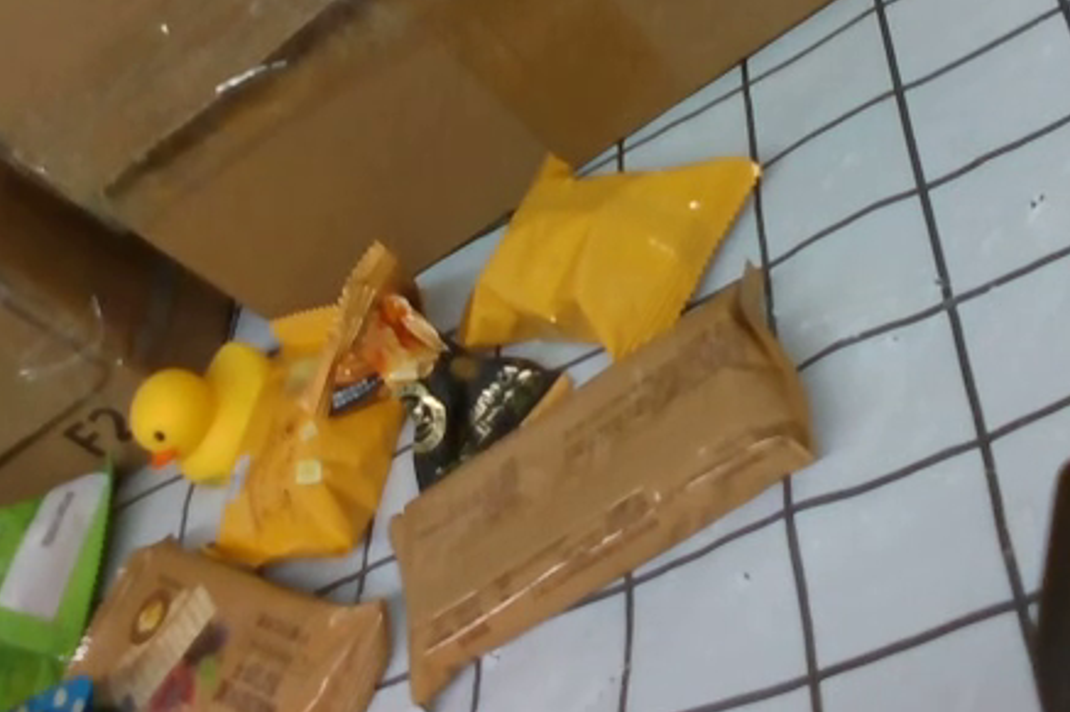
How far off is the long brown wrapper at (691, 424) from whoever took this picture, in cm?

36.9

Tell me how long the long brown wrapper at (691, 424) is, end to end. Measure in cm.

12.1

